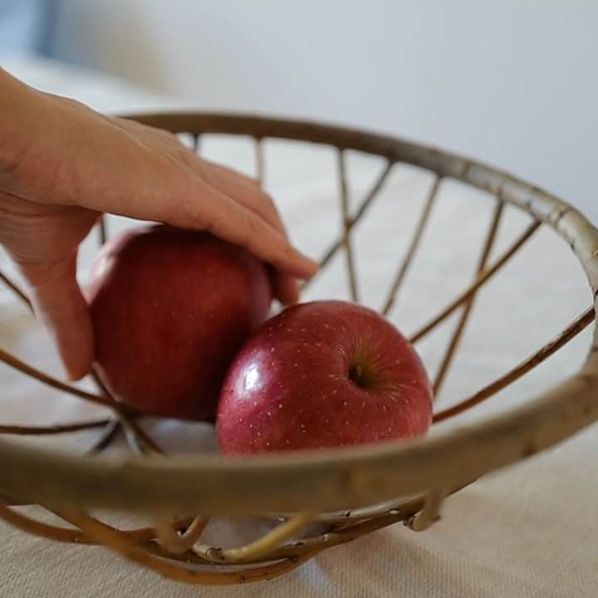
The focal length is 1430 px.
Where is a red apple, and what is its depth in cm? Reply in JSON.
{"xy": [323, 382], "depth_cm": 55.5}
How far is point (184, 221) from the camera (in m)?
0.606
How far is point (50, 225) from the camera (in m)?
0.606
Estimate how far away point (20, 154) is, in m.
0.537
